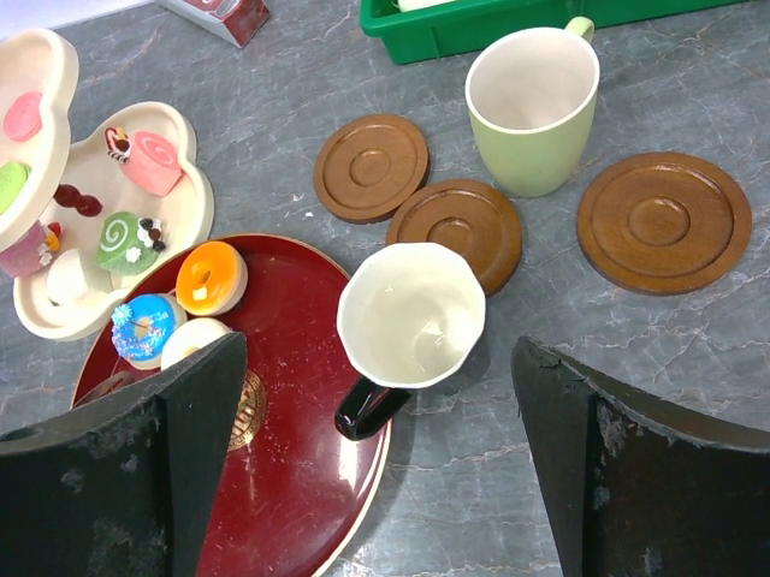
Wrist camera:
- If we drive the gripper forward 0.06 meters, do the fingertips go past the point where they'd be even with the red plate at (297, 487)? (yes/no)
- Yes.
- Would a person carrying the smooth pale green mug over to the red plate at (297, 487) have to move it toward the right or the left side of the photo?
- Left.
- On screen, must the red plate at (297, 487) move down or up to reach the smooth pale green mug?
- Up.
